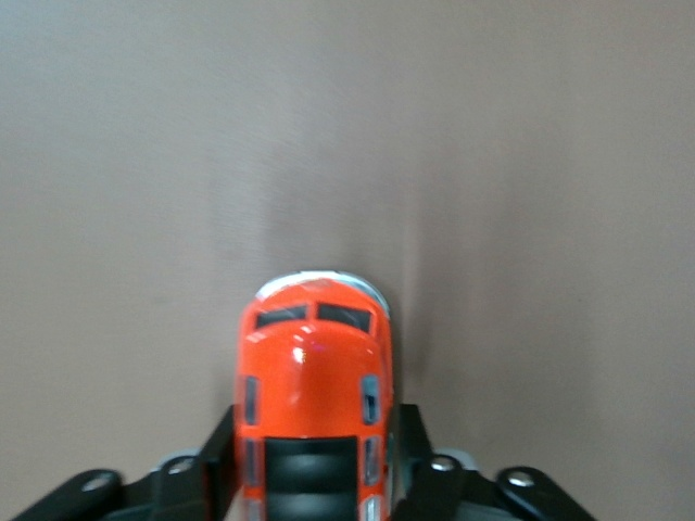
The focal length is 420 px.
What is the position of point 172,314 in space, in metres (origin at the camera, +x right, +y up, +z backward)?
(-0.074, -0.020, -0.174)

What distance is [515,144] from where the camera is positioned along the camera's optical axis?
0.548ft

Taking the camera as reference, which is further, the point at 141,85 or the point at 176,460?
the point at 141,85

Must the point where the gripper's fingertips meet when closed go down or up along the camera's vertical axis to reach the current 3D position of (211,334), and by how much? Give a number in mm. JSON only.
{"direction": "up", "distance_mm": 33}

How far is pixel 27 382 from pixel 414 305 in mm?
166

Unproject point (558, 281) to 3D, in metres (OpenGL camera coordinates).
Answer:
(0.084, -0.007, -0.169)

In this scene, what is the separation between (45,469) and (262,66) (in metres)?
0.19

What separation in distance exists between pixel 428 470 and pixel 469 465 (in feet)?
0.05

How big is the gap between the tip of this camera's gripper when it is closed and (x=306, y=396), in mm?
45

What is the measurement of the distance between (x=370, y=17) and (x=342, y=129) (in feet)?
0.15

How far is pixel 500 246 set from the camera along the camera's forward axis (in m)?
0.17

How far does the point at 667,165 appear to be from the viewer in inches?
6.51

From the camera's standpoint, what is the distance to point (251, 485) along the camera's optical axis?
125 mm

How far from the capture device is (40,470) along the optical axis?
0.18 m

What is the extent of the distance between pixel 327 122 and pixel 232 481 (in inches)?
5.31

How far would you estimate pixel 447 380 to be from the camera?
0.564ft

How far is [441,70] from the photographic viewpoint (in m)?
0.17

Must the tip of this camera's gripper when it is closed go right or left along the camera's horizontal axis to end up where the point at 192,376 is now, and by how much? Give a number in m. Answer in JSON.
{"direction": "left", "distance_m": 0.055}

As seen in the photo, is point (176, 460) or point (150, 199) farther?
point (150, 199)

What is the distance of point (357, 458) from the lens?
0.13m

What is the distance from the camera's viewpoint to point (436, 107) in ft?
0.55

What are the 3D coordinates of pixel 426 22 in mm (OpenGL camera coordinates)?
(30, 96, -166)

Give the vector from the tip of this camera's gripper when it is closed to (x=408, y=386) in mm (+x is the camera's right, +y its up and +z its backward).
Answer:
(34, 12, -8)

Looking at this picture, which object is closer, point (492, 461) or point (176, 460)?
point (176, 460)

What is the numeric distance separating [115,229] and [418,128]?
131 millimetres
